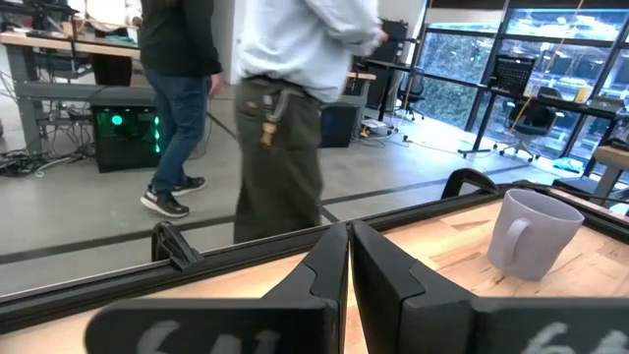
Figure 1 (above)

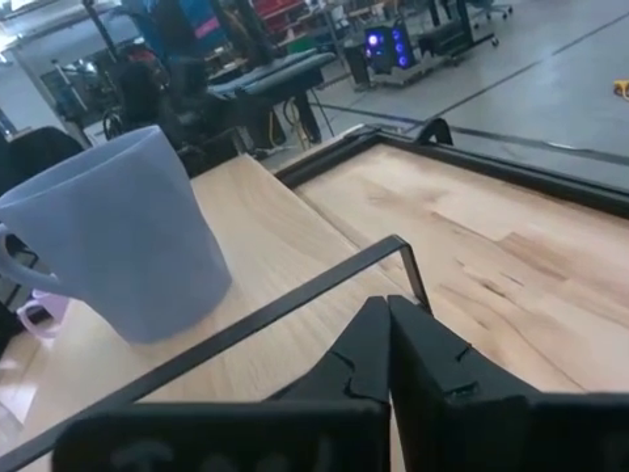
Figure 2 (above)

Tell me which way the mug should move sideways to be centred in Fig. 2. right
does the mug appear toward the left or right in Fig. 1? right
